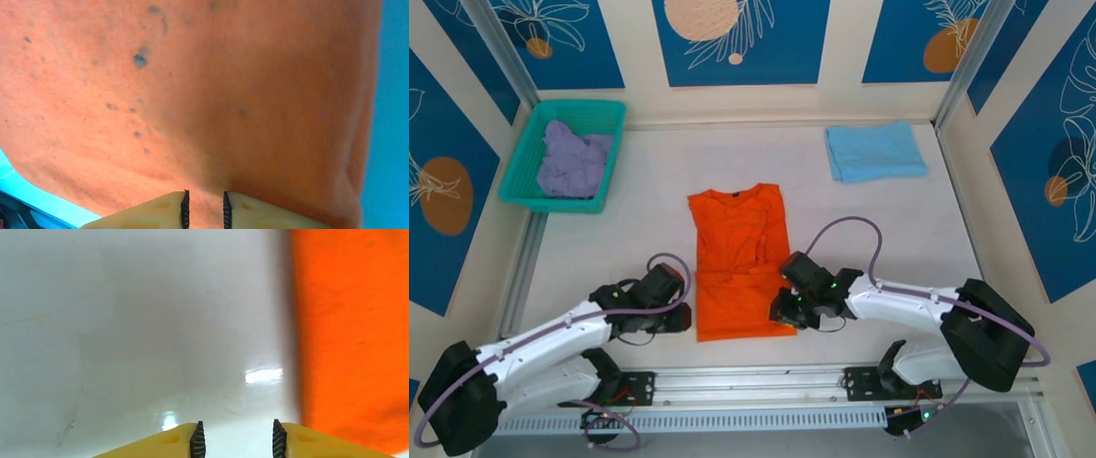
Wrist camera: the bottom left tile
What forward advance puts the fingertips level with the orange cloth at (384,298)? Roughly 50 millimetres.
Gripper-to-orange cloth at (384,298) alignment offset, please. Right: 62 millimetres / up: 29 millimetres.
